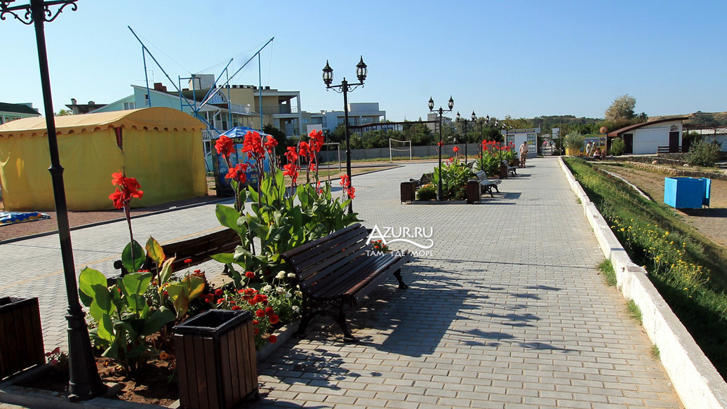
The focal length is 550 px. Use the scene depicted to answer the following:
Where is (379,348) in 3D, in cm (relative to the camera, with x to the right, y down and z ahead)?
(15, 129, 492)

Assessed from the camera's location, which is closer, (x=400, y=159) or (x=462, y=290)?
(x=462, y=290)

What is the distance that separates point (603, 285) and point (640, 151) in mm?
52468

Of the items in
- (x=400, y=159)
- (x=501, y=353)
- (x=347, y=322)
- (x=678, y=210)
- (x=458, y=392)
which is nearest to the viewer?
(x=458, y=392)

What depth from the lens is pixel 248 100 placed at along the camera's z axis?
74888mm

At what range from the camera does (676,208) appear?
22.6 metres

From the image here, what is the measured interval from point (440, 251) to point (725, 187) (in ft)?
100

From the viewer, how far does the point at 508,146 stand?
42.3 meters

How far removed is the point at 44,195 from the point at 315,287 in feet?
54.1

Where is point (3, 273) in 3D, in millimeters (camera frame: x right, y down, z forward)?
(-5759, 1118, 9160)

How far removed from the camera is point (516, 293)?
6.52 meters

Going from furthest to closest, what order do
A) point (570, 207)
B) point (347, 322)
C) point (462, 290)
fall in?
point (570, 207)
point (462, 290)
point (347, 322)

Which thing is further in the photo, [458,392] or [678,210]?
[678,210]

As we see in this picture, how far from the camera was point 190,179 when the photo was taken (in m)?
20.5

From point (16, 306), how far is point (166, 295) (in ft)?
3.60

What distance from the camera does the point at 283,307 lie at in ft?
17.9

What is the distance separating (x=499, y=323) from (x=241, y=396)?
2.77 m

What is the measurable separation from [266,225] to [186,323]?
7.22ft

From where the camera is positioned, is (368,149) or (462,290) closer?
(462,290)

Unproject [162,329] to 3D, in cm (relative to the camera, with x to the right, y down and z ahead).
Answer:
(-166, 104, 464)

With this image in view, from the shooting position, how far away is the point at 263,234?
579cm

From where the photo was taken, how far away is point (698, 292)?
651 cm

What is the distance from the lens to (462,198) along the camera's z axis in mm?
16643
